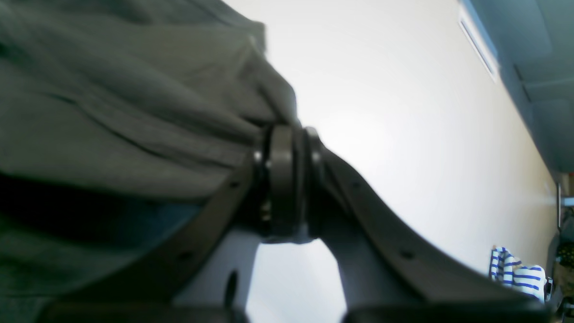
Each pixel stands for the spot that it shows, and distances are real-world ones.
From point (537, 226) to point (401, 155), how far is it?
81.4 cm

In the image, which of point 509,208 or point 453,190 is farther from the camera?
point 509,208

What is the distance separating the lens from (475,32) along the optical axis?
1.882 ft

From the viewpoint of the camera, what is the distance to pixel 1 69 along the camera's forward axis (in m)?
0.130

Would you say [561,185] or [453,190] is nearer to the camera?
[453,190]

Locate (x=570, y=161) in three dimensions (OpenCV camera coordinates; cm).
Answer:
(121.9, 0.0, 109.3)

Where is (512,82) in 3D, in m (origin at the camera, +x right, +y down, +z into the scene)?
(0.653, -0.229, 0.746)

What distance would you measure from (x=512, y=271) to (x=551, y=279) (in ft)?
1.991

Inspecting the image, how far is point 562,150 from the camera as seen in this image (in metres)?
1.041

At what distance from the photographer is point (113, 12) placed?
15.9 centimetres

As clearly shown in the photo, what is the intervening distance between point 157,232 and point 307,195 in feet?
0.352

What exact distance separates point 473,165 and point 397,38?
0.309 m

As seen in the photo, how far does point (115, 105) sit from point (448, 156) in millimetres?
480

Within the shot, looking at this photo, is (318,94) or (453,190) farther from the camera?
(453,190)

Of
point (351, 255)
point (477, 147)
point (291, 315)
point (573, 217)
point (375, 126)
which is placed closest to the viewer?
point (351, 255)

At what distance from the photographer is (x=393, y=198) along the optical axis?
348mm

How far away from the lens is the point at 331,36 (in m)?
0.295

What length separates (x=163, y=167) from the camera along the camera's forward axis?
15.5 cm

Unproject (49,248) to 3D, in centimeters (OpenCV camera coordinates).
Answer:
(-11.9, 4.4, 13.3)

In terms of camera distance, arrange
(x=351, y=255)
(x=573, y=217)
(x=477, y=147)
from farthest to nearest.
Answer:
(x=573, y=217) > (x=477, y=147) > (x=351, y=255)

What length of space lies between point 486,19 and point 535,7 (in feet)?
0.309

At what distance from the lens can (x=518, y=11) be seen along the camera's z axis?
60.6cm

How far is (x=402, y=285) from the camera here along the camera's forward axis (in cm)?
5.2
